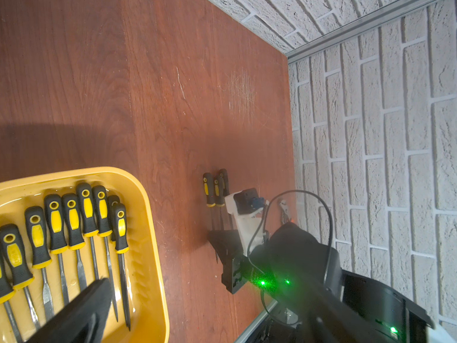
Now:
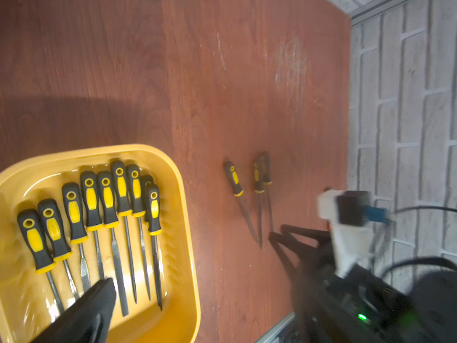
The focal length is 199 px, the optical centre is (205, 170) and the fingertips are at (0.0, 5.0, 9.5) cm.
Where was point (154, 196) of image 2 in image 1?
[120, 215]
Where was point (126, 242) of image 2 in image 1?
[92, 263]
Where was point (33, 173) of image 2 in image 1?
out of view
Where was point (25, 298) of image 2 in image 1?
out of view
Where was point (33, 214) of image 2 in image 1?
out of view
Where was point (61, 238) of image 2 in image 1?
[22, 264]
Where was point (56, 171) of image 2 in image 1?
[18, 196]
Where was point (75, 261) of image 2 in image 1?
[38, 288]
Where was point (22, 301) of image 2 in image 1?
out of view
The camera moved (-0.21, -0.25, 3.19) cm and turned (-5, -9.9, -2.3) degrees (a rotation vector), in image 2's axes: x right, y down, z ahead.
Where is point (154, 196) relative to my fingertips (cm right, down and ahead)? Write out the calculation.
In image 1: (120, 215)
Lens distortion: small
With the camera's turn undone = (120, 215) rotated by (5, 9.9, 2.3) degrees = (158, 193)
Parallax in x = 158 - 154 = 4 px, too small to triangulate
Depth ~ 24.6 cm
Right of the camera = (x - centre x) * depth / focal length = (154 - 205) * 24.6 / 199 = -6.3 cm
Down from the camera = (y - centre y) * depth / focal length = (196 - 170) * 24.6 / 199 = 3.2 cm
Offset = (right, down, depth) - fingertips = (-6.3, 3.2, 24.6) - (0.0, 5.0, 9.5) = (-6.3, -1.8, 15.1) cm
Between the fingers? no
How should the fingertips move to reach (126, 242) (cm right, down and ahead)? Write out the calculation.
In image 1: (92, 263)
Lens distortion: small
With the camera's turn undone = (92, 263) rotated by (5, 9.9, 2.3) degrees = (134, 233)
Parallax in y = 233 - 242 = -9 px, too small to triangulate
Depth ~ 25.6 cm
Right of the camera ~ -10.2 cm
Down from the camera ~ 8.7 cm
Offset = (right, down, depth) - fingertips = (-10.2, 8.7, 25.6) - (0.0, 5.0, 9.5) = (-10.2, 3.7, 16.1) cm
Between the fingers? no
